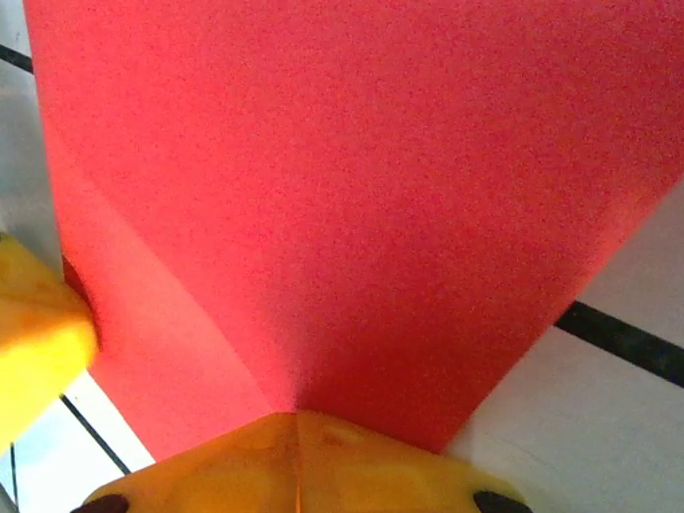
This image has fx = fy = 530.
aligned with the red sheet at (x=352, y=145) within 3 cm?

no

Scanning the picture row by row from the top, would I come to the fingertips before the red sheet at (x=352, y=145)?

no

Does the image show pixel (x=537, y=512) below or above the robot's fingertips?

below

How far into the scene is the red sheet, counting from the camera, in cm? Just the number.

7.1

